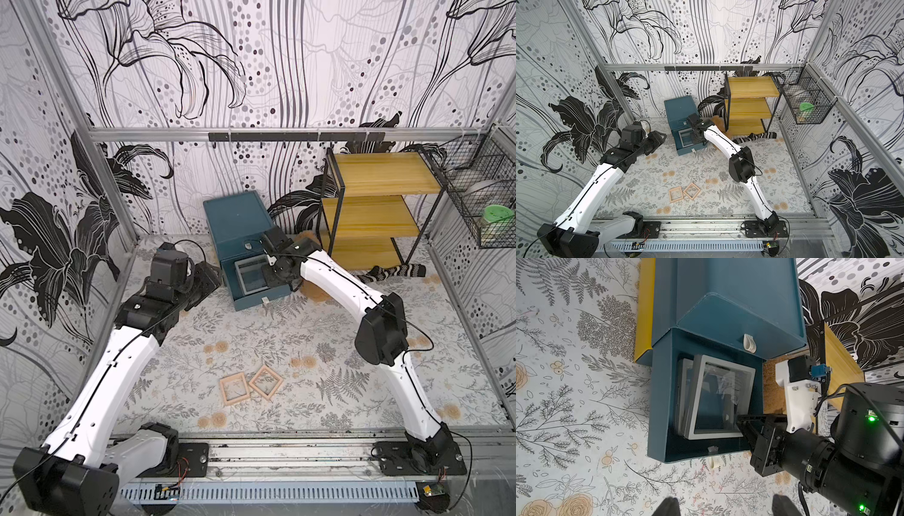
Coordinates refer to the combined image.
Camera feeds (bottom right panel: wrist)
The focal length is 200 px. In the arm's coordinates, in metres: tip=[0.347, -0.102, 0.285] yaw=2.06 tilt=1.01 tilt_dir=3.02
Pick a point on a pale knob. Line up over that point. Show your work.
Pale knob: pixel (749, 344)
Spot straight below the gripper: (722, 504)
Gap right in the image ≈ 0.121 m
Gap up in the image ≈ 0.155 m
Image right, in the arm's axes = (cos(yaw), sin(yaw)) = (cos(2.06), sin(2.06)) = (-0.470, 0.883)
Image up, in the arm's axes = (-sin(yaw), cos(yaw)) = (-0.883, -0.470)
Move = gap right × image right + gap up × image up = 0.121 × (-0.470, 0.883) + 0.155 × (-0.883, -0.470) = (-0.194, 0.034) m
Goal = tip + move = (0.347, -0.102) + (-0.194, 0.034) = (0.153, -0.068) m
Distance to move = √((-0.194)² + 0.034²) = 0.197 m
Lined up to begin with (within 0.02 m)? 0.197 ≥ 0.02, so no
